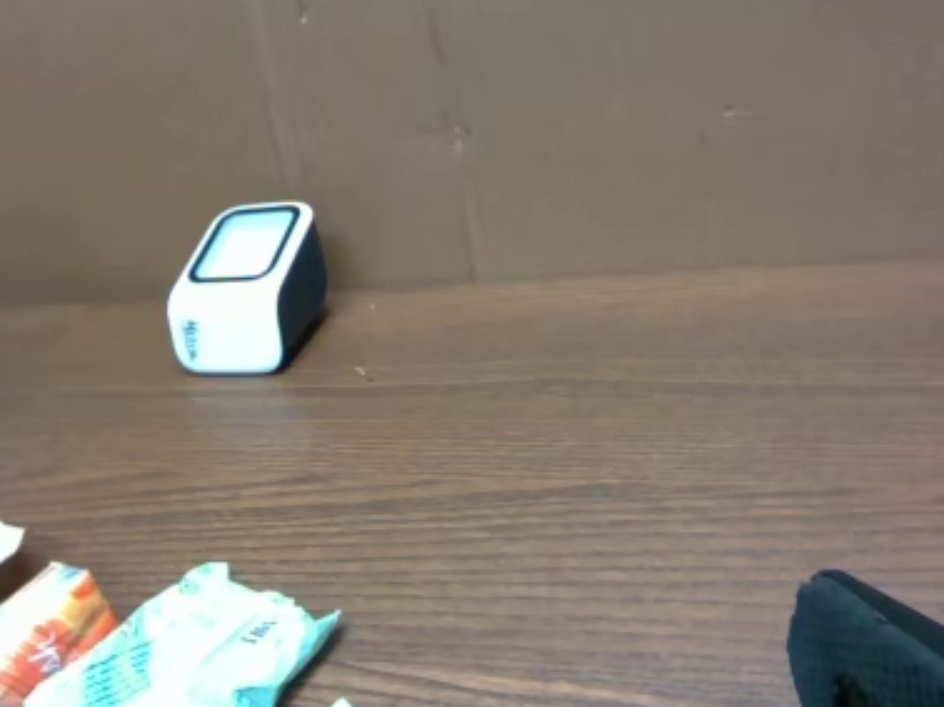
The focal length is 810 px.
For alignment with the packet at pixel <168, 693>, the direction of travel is left.
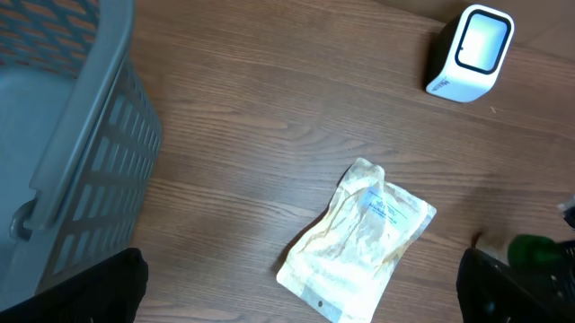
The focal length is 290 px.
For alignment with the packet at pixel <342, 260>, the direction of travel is right.
